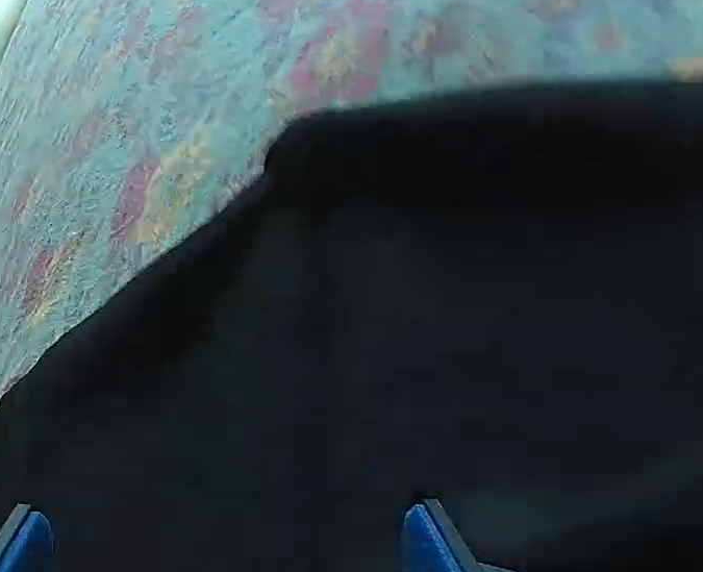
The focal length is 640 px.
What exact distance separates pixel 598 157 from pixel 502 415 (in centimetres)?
7.7

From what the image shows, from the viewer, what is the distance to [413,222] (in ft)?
0.705

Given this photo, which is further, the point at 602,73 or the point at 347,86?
the point at 347,86

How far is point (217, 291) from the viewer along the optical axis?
0.861ft

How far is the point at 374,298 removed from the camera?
212 mm

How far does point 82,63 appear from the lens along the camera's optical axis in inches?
24.69

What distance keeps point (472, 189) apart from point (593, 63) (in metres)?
0.066

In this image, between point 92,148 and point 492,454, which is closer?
point 492,454

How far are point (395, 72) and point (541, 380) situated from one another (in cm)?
16.0

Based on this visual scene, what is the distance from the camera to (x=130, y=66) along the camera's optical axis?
512mm

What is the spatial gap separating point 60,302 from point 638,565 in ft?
1.373

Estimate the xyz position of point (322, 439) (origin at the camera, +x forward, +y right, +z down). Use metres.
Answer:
(0.205, -0.009, 0.050)

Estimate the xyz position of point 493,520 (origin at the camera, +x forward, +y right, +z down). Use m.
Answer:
(0.155, 0.038, 0.059)

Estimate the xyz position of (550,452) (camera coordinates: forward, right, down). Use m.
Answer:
(0.155, 0.052, 0.041)

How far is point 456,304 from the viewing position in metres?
0.192

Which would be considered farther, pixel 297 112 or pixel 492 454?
pixel 297 112

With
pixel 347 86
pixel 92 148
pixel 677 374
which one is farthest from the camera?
pixel 92 148

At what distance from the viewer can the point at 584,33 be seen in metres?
0.209

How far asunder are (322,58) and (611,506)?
251 millimetres

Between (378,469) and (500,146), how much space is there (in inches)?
4.13

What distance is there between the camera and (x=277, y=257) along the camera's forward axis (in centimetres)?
24.8

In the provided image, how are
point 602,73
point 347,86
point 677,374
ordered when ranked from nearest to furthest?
1. point 677,374
2. point 602,73
3. point 347,86

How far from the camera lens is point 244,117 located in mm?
344
